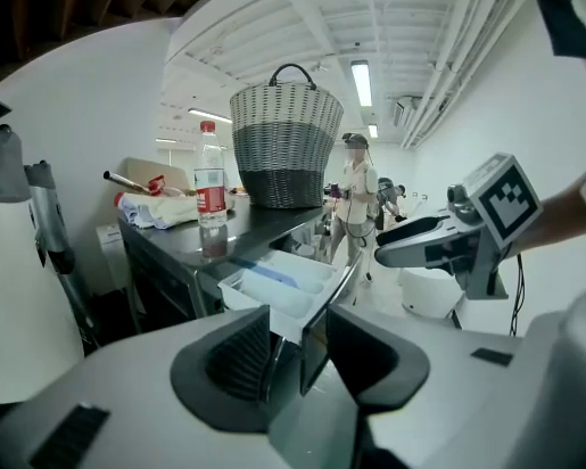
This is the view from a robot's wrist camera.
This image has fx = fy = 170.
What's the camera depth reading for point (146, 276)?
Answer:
About 13.2 inches.
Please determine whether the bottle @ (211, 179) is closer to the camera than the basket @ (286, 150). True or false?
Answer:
True.
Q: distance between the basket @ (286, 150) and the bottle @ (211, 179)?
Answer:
About 11.2 inches.
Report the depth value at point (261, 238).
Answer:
About 12.3 inches.
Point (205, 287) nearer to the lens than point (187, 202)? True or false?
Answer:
True.
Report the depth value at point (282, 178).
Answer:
About 21.3 inches.
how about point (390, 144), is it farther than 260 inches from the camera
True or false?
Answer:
False.
